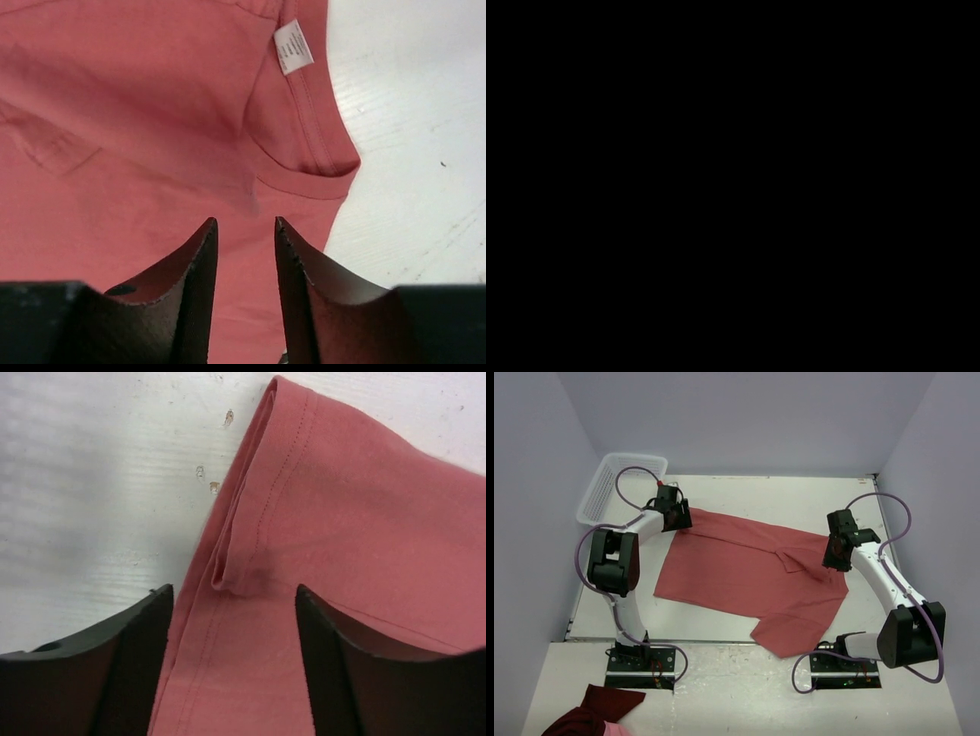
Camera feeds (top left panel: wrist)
> Could you check if pixel (x=324, y=178) is closer to the camera than 38cm? Format: JSON
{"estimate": true}
> For pixel (x=340, y=96) and pixel (x=236, y=254), whose distance to the camera is larger? Format: JSON
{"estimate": "pixel (x=236, y=254)"}
> Give me the depth of pixel (x=166, y=40). I need it in centimeters. Roughly is fine. Format: JSON
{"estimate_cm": 21}
> What's the depth to the white label at (x=293, y=47)? I need it in centimeters. Roughly is fine. Format: JSON
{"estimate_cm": 20}
> Compute the depth of pixel (x=250, y=286) in camera coordinates. I need it in centimeters. Roughly is fine. Format: JSON
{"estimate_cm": 29}
> Pixel (x=108, y=307) or pixel (x=331, y=82): which one is nearer the camera? Format: JSON
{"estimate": "pixel (x=108, y=307)"}
> What's the length of the vector from pixel (x=108, y=307) to the white label at (x=293, y=47)? I need it in centimeters. Roughly is fine. Format: JSON
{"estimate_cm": 19}
